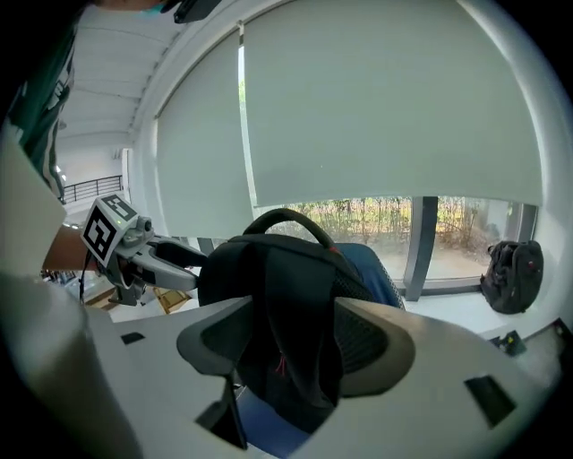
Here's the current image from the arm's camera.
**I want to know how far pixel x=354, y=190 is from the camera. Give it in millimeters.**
Looks like 558 mm.

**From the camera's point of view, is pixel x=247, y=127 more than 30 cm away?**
yes

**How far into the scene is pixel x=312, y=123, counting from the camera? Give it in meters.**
0.553 m.

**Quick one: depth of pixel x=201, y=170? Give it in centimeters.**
97.8 cm from the camera.

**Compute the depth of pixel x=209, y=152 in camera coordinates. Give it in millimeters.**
Looks like 891 mm.

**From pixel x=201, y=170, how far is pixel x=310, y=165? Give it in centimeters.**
I'd say 93.0 cm.

